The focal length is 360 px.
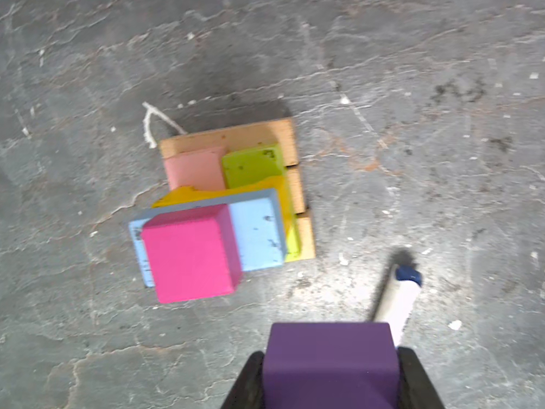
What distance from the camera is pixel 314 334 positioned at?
0.089 metres

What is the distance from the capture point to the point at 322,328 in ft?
0.296

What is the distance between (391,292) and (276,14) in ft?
0.538

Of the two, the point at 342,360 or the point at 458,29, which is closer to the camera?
the point at 342,360

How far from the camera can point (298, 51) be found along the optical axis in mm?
200

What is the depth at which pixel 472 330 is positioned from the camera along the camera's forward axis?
22.9cm

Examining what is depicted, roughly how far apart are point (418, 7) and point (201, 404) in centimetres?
28.1

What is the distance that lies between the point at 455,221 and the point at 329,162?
8.5 cm

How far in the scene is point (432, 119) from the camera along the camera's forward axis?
19.6 cm

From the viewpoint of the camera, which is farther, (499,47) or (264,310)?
(264,310)

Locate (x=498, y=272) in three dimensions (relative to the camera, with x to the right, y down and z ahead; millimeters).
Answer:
(143, 41, 215)

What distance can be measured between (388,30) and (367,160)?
70 millimetres

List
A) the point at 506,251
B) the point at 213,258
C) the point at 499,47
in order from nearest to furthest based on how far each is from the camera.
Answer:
1. the point at 213,258
2. the point at 499,47
3. the point at 506,251

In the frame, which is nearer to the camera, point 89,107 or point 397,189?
point 397,189

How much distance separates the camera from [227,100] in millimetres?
216

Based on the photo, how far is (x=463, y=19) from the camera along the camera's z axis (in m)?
0.178

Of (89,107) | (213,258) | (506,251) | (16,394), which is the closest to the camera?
(213,258)

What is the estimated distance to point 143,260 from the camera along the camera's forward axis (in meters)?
0.168

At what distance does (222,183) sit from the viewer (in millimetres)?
199

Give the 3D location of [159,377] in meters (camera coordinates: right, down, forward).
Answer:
(-0.074, 0.110, 0.281)

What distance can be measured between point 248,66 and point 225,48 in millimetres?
16

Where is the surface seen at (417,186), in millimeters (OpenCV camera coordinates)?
(88, -11, 209)

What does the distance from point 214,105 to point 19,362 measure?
0.221 meters
